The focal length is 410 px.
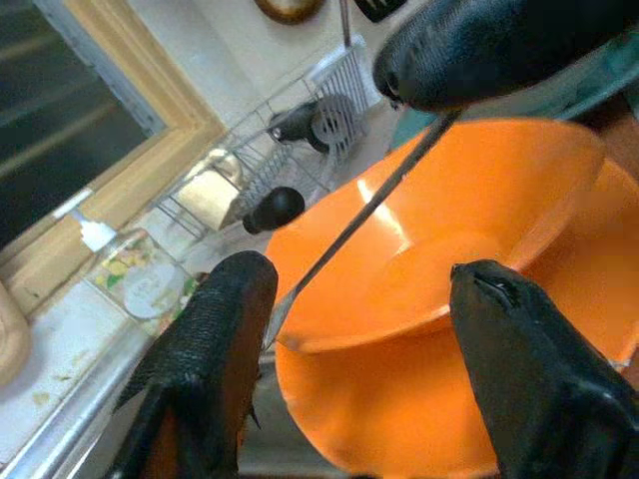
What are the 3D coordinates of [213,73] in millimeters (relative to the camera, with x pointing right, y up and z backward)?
(-213, 324, -780)

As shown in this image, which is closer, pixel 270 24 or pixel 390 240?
pixel 390 240

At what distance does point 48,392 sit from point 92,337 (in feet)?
0.234

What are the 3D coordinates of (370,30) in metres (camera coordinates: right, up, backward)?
(0.090, 0.388, -0.741)

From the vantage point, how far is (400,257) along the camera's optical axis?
0.286 m

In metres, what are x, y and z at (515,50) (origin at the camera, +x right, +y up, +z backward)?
(0.042, 0.041, -0.087)

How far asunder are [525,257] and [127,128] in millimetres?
717

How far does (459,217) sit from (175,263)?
315 mm

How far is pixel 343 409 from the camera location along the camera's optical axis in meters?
0.199

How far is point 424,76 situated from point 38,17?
0.780 metres

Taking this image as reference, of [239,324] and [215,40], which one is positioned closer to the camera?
[239,324]

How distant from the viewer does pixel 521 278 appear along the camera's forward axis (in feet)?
0.267

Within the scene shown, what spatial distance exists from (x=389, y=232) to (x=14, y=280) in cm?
43.2

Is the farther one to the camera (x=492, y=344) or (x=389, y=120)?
(x=389, y=120)

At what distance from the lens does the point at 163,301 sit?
43.2cm

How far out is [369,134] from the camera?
1.899ft

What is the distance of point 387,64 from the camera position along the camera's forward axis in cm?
10.2

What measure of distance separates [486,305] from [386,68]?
0.064 metres

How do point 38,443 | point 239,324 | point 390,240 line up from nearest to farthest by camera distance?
1. point 239,324
2. point 390,240
3. point 38,443

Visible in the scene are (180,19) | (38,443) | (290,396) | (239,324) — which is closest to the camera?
(239,324)

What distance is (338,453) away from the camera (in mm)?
178

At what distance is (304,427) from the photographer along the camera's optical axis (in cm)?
19.9

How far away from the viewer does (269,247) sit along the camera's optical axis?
0.290m
